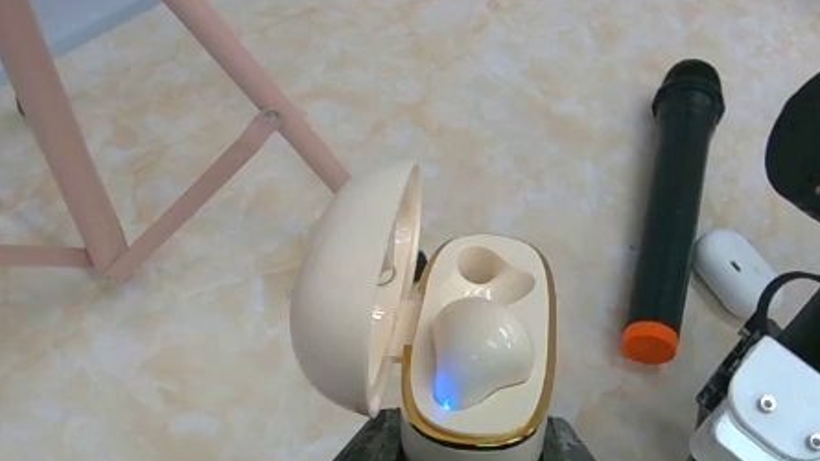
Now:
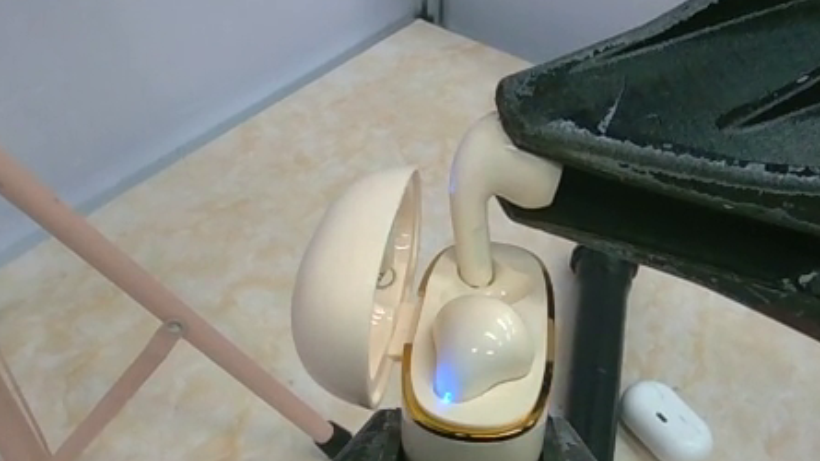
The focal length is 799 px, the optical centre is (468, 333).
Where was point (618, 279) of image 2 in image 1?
[703, 121]
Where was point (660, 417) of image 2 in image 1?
[734, 266]
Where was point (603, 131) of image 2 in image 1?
out of view
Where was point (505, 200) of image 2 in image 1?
moved
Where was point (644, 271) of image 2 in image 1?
[727, 119]
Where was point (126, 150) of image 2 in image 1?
out of view
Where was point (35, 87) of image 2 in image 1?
out of view
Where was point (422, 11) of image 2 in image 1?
out of view
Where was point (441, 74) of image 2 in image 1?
out of view
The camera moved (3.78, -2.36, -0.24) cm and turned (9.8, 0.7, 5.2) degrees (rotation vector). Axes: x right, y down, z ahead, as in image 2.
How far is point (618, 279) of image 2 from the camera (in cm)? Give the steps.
In image 1: (703, 121)
Lens distortion: small
With the camera's turn undone = (703, 121) rotated by (-9.8, -0.7, -5.2) degrees = (672, 243)
Parallax in x = 672 - 618 = 54 px
Pixels from centre = 672 - 468 = 204 px
Depth = (focal length * move right - pixels from centre * move ahead) / parallax = (799 * 3.78 - 204 * (-0.24)) / 54 = (3020.22 - (-48.96)) / 54 = 3069.18 / 54 = 56.8 cm
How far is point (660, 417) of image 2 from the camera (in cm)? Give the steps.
In image 1: (734, 266)
Lens distortion: small
With the camera's turn undone = (734, 266) rotated by (-9.8, -0.7, -5.2) degrees = (722, 380)
Parallax in x = 722 - 660 = 62 px
Pixels from centre = 722 - 468 = 254 px
Depth = (focal length * move right - pixels from centre * move ahead) / parallax = (799 * 3.78 - 254 * (-0.24)) / 62 = (3020.22 - (-60.96)) / 62 = 3081.18 / 62 = 49.7 cm
